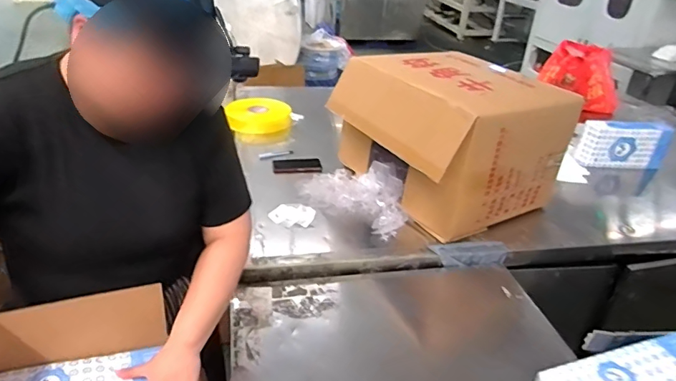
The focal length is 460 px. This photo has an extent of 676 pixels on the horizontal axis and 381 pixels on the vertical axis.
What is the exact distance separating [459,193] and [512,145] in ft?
0.583

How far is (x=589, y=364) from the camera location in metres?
0.772

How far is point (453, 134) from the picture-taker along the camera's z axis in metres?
1.084

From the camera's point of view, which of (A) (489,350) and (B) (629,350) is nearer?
(B) (629,350)

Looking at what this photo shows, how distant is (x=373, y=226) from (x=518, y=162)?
0.424m

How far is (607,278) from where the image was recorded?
137.2cm

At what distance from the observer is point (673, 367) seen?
30.01 inches

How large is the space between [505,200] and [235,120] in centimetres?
107.2

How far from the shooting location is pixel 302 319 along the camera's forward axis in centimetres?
103.0

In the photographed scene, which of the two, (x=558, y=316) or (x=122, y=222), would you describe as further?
(x=558, y=316)

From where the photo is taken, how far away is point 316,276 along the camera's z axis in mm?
1152

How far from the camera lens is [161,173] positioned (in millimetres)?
777

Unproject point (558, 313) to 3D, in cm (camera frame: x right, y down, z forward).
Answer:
(69.9, 39.0, 146.7)

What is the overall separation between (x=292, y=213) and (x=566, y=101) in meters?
0.778

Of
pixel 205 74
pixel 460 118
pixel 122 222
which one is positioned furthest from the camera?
pixel 460 118

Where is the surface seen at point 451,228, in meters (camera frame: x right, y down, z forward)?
(0.305, 0.103, 1.242)

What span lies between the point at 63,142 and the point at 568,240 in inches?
49.03

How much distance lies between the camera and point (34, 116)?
0.677m

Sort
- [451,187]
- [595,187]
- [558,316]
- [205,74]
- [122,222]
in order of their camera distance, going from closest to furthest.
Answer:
[205,74] → [122,222] → [451,187] → [558,316] → [595,187]

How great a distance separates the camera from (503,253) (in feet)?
4.087

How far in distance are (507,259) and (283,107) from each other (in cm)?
109.6

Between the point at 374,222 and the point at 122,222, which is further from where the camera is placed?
the point at 374,222

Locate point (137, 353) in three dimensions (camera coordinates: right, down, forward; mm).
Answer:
(-370, 301, 855)
